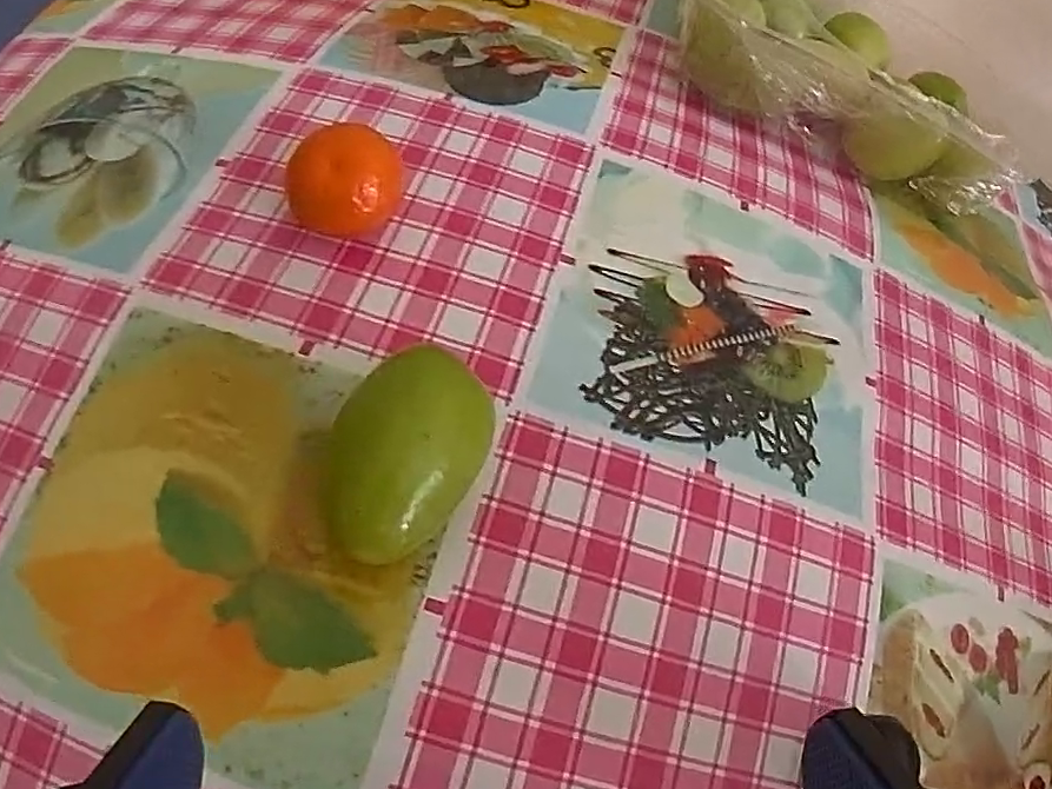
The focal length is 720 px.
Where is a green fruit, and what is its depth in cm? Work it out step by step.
Pixel: (415, 429)
Edges: (338, 548), (462, 362)
Apparent size = sqrt((462 - 338)^2 + (548 - 362)^2) = 224 px
Real size ≈ 5.3 cm
Depth = focal length * real size / apparent size = 720 * 5.3 / 224 = 17.0 cm
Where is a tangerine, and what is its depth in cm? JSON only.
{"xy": [343, 174], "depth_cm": 19.6}
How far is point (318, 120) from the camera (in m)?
0.240
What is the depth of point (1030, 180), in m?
0.339
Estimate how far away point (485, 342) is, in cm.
21.4
